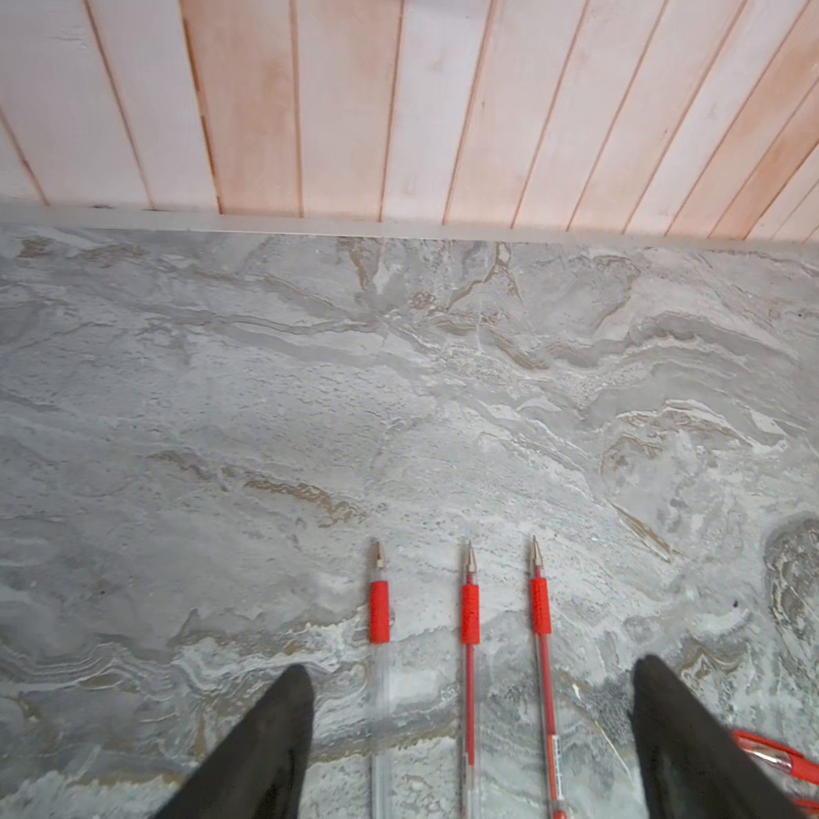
Distance from the end of the fingers to the red pen @ 768,751, please. Measure in millimetres. Digits only. 271
In this wrist-cam shot, is the red rubber grip @ 382,585 on the left or the right side of the fingers? left
What forward distance along the approach axis separates the fingertips from the red rubber grip @ 382,585 (millimetres)? Digits only. 123
